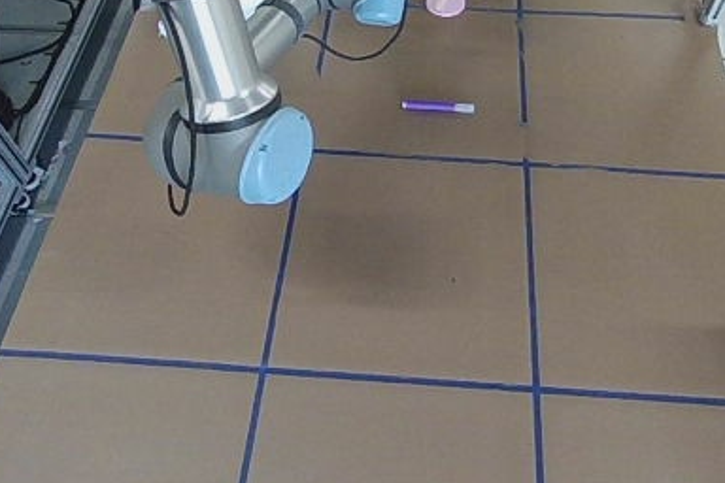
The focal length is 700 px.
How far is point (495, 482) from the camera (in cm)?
93.7
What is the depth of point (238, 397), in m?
1.00
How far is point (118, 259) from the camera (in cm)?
113.2
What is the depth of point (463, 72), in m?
1.37
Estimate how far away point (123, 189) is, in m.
1.21
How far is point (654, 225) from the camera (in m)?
1.17
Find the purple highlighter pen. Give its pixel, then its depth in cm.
(429, 106), 130.8 cm
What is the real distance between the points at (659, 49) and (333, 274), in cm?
81.1
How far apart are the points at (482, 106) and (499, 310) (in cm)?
41.2
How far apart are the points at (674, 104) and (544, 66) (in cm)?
25.5
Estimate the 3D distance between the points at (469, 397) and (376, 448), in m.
0.15
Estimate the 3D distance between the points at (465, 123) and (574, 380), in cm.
50.2
